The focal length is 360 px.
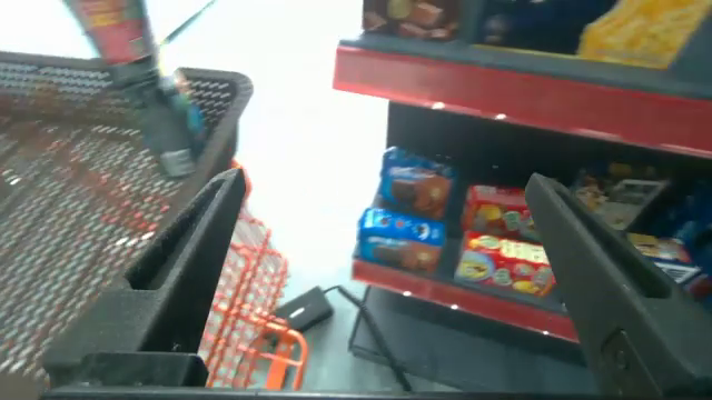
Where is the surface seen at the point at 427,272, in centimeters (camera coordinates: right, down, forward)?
(11.5, 10.8, 60.2)

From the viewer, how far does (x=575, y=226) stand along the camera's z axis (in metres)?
0.100

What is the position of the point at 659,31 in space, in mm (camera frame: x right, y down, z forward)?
(216, -126, 262)

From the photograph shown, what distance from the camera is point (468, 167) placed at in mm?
638

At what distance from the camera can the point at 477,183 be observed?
0.621m

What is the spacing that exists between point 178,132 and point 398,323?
0.745 meters

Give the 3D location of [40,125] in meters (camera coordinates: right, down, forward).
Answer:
(-0.398, -0.103, 0.455)

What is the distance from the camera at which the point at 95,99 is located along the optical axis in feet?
1.418

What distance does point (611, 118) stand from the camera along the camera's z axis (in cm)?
28.1

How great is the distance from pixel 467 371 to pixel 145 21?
895 millimetres

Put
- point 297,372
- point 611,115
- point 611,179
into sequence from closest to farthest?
point 611,115
point 611,179
point 297,372

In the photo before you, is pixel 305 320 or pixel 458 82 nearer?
pixel 458 82

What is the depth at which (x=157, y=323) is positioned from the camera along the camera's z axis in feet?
0.238

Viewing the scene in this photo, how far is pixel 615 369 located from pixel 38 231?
469 mm

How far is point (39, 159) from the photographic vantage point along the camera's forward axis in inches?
16.56

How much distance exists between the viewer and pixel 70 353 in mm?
65

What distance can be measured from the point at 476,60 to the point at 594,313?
0.828 ft

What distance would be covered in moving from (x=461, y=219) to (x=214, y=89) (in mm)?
446

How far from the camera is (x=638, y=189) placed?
533 mm

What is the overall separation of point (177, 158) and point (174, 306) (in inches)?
12.27

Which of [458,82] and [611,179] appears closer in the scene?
[458,82]

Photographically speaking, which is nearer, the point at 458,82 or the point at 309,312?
the point at 458,82

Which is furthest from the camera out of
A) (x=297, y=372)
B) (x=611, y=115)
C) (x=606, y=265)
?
(x=297, y=372)
